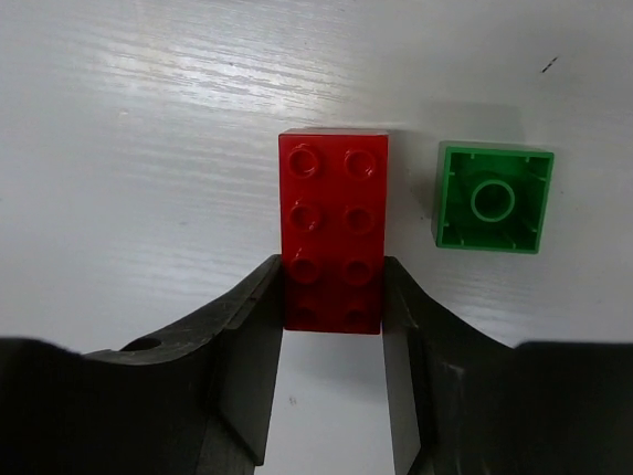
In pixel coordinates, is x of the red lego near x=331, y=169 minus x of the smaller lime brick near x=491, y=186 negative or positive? Negative.
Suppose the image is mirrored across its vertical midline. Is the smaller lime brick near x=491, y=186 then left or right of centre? Left.
